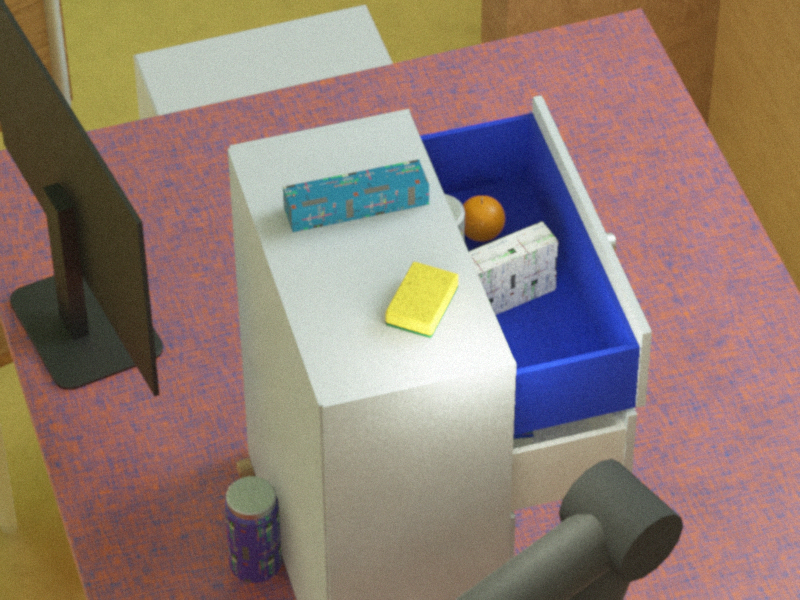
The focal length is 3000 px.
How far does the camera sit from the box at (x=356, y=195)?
approximately 3.71 m
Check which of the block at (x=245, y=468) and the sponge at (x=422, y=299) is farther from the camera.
the block
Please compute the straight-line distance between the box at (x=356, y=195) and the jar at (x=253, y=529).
approximately 0.55 m
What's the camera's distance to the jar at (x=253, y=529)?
approximately 4.01 m
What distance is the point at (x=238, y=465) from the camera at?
approximately 4.23 m
